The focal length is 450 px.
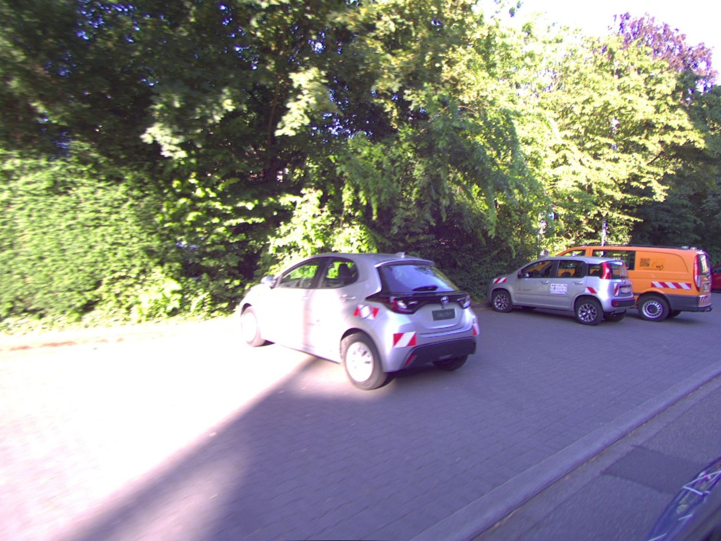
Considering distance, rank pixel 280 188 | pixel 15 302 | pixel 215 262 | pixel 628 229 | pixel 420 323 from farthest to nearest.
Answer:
pixel 628 229
pixel 280 188
pixel 215 262
pixel 15 302
pixel 420 323

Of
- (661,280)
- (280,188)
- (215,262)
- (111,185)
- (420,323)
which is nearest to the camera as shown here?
(420,323)

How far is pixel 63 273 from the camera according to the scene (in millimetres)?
6720

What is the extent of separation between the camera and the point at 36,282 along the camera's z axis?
6513mm

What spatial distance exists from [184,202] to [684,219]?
90.6 ft

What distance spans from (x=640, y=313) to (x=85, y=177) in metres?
14.3

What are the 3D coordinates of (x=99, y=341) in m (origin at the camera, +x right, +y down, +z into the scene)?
(-3.87, 1.01, 6.45)

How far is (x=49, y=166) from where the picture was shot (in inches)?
258

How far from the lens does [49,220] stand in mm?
6568

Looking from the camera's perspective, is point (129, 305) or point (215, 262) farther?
point (215, 262)

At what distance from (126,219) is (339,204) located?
185 inches

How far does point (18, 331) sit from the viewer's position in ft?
21.2

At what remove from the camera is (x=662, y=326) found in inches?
428

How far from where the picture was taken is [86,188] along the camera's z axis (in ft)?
22.6

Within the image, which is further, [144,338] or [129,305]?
[129,305]

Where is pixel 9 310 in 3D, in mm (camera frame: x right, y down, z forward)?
(-5240, 573, 6435)

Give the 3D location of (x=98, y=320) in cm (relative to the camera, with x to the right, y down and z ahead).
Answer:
(-434, 80, 719)

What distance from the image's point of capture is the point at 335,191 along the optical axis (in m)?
10.1

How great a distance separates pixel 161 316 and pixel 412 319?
515 centimetres

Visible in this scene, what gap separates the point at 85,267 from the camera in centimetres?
690

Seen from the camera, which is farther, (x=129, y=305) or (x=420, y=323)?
(x=129, y=305)

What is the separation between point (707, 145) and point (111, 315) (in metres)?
19.0

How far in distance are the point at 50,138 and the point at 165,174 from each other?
1.73 meters
